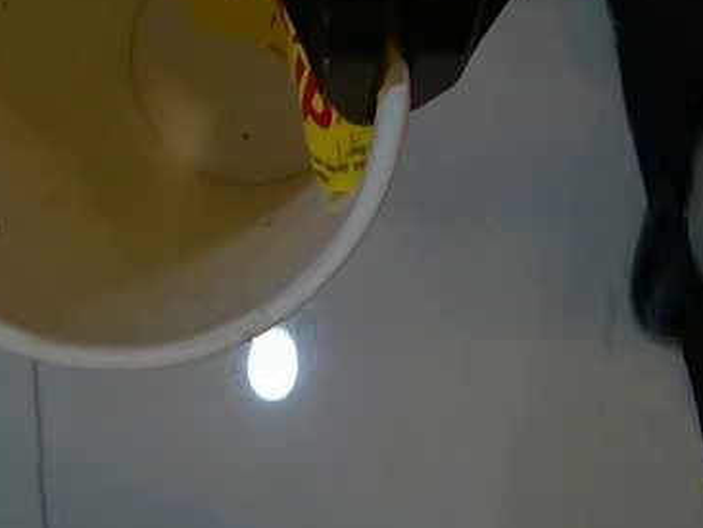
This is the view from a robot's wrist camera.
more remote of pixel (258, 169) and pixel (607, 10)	Pixel (607, 10)
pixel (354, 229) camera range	4 inches
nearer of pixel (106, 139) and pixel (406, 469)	Pixel (106, 139)
